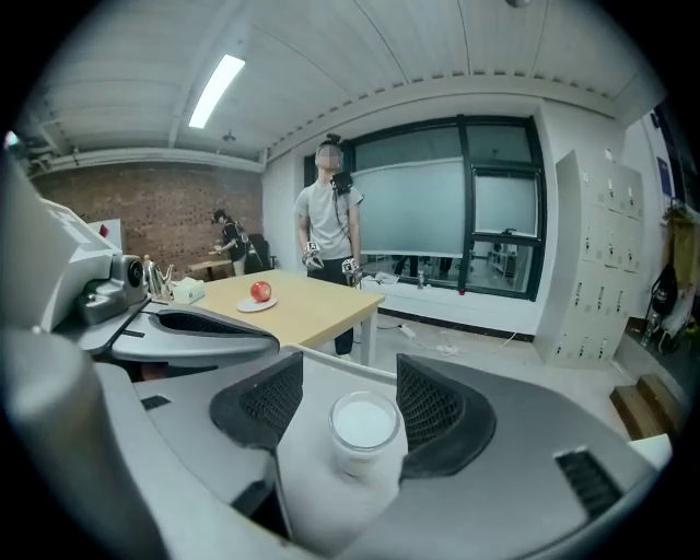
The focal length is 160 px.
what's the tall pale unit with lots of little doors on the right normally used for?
it's normally used for storing people's belongings behind closed doors.
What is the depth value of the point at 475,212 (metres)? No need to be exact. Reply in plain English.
The point at 475,212 has a depth from the camera of 1.6 m.
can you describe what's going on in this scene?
it's an indoor room with a brick wall, a big dark-framed window and a wooden-topped table, seen from between the jaws of a gripper. a person in a light t-shirt with gear on their head and hands stands behind the table, and someone else is further back by the brick wall. there's also a tall block of pale lockers on the right.
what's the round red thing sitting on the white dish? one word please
apple
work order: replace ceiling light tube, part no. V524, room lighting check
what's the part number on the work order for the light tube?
the part number is V524.
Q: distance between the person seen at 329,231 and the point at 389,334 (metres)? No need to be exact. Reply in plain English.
In the real scene, the person seen at 329,231 and the point at 389,334 are separated by 1.2 m, point to point.
